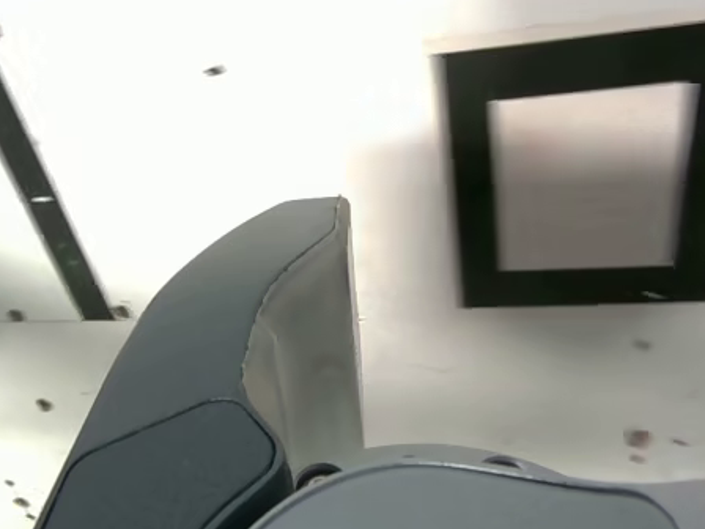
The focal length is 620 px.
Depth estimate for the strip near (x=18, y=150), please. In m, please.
0.259
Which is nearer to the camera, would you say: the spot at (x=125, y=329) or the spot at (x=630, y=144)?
spot at (x=630, y=144)
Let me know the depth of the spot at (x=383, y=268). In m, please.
0.259
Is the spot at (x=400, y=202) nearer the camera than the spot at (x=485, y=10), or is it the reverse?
spot at (x=485, y=10)
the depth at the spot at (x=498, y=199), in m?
0.232
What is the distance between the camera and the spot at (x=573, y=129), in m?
0.213
